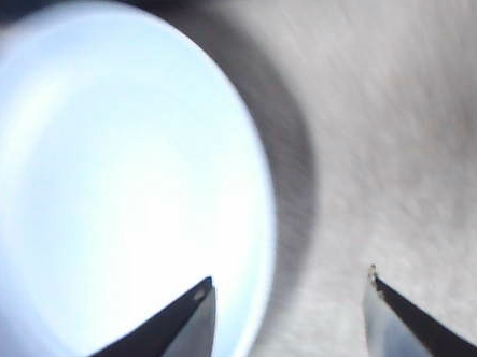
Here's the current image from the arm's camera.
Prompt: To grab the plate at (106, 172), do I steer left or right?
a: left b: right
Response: a

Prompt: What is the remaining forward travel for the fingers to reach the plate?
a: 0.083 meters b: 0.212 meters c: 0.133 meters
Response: c

